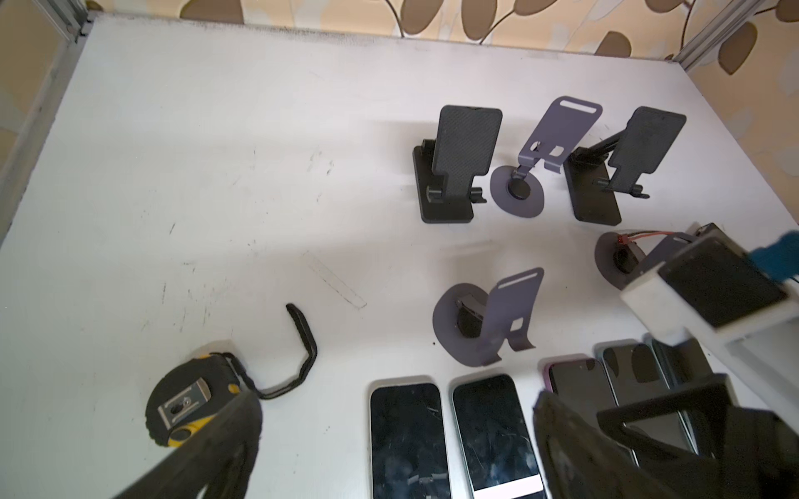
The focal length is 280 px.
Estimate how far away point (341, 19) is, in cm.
49.0
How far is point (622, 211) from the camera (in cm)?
42.4
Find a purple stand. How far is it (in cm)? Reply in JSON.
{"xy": [514, 294], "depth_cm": 23.7}
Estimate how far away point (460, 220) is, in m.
0.36
